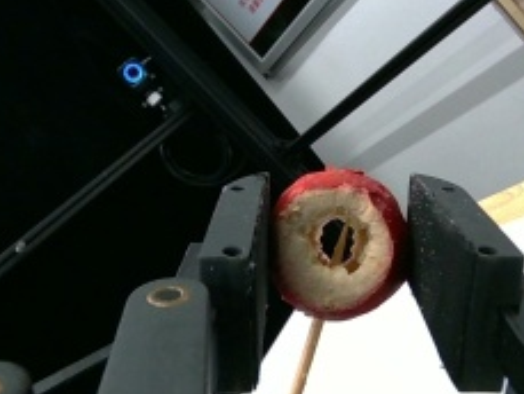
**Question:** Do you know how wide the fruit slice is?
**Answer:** About 2.6 cm, judging by the image.

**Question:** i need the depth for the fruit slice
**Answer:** Approximately 10.2 cm.

